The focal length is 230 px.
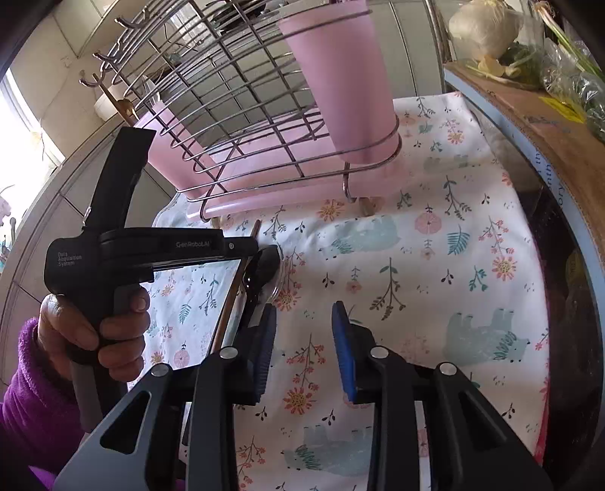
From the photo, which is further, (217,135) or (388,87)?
(217,135)

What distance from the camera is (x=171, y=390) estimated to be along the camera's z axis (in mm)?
58

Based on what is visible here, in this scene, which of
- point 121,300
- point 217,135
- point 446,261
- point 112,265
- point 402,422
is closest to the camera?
point 402,422

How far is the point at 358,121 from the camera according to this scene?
0.144 metres

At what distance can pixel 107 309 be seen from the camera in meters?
0.108

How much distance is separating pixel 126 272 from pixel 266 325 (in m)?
0.089

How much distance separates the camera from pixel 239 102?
93.4 cm

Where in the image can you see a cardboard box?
(548, 125)

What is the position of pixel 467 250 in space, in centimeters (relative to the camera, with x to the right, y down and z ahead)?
(12.3, 0.1, 14.4)

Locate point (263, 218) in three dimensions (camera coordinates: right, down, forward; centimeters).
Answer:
(-4.5, -3.5, 25.4)

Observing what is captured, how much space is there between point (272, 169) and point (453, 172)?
180 millimetres

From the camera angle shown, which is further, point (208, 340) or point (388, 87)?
point (208, 340)

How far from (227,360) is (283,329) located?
0.108 m

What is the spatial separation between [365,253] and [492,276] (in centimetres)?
10.3

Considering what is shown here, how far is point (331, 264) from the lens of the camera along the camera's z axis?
18.9cm

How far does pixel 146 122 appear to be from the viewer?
174 millimetres

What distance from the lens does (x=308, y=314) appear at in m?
0.177

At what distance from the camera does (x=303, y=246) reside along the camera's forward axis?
21.1 centimetres
